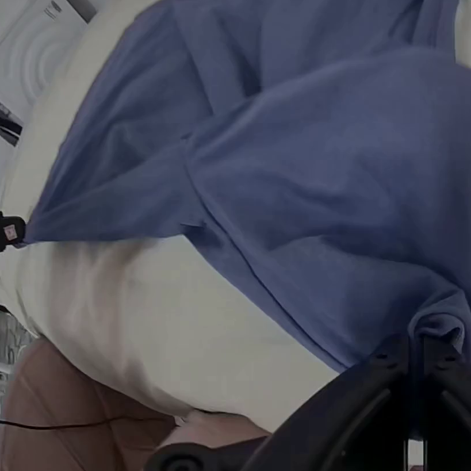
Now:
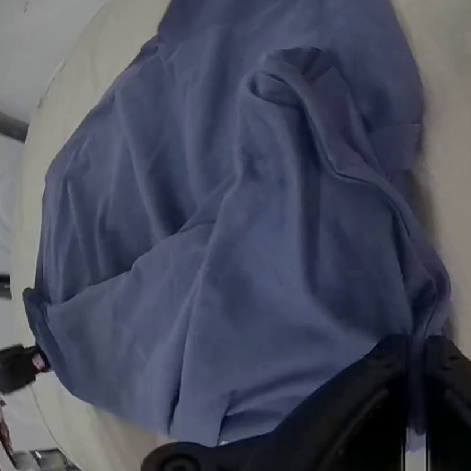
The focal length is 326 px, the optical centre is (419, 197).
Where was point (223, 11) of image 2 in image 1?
out of view
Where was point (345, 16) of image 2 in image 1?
out of view
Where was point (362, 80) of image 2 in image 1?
out of view
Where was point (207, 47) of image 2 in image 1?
out of view
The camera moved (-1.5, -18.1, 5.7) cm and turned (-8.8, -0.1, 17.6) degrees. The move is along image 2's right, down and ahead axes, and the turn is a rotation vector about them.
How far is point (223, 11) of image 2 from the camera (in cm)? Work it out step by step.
In image 1: out of view, so can't triangulate
Estimated depth ≈ 17.5 cm
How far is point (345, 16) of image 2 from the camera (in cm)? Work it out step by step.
In image 1: out of view, so can't triangulate
Estimated depth ≈ 15.1 cm
